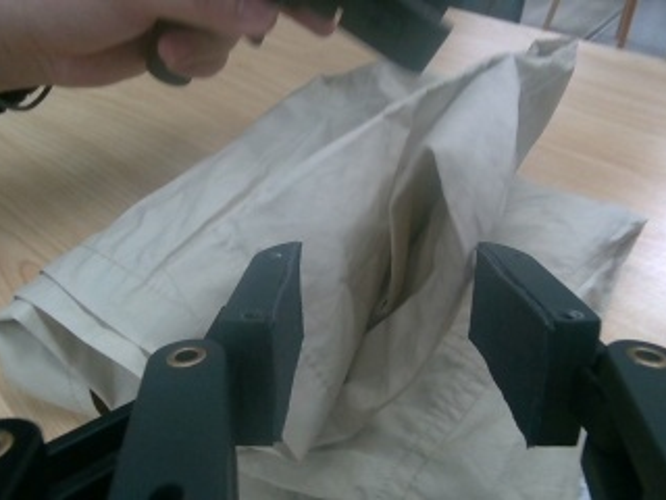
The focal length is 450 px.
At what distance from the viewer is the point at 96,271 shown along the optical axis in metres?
0.16

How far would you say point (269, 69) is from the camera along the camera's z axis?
38.0 cm

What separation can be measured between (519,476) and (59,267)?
173mm

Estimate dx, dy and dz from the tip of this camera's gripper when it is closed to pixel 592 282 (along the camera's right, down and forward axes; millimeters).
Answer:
(95, 7, 72)

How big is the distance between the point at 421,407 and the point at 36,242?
0.21 m

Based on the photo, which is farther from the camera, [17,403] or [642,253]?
[642,253]

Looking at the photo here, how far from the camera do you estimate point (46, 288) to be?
0.16m

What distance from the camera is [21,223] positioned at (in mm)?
248

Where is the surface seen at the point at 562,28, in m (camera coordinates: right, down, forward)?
(1.143, -1.101, 2.187)

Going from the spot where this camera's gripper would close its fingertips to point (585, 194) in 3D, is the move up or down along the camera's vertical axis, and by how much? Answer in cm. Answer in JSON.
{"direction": "up", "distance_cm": 3.8}

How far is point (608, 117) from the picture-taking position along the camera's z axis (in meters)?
0.32

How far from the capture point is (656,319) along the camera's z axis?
7.56 inches

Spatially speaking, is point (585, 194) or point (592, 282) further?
point (585, 194)

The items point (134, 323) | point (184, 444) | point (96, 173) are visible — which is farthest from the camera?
point (96, 173)

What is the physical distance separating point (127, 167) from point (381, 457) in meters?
0.23

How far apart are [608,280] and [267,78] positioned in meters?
0.29

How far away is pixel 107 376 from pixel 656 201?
0.29 metres

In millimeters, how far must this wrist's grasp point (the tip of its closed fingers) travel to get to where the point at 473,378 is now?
80

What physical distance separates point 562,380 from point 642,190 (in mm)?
243

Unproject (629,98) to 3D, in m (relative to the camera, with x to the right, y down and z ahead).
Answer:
(0.227, -0.116, 0.335)

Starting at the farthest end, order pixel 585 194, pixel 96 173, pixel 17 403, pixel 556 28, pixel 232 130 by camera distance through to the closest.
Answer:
pixel 556 28, pixel 232 130, pixel 96 173, pixel 585 194, pixel 17 403

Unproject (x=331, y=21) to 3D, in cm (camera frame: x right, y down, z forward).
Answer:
(0.0, -9.0, 17.8)

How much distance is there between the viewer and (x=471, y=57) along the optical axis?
1.288 ft

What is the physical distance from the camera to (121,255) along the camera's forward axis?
16.7cm

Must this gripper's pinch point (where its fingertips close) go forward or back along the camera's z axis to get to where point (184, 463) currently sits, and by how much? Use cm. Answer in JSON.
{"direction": "back", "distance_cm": 6.2}

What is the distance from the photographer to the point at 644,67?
14.75 inches

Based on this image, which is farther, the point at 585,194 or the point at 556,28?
the point at 556,28
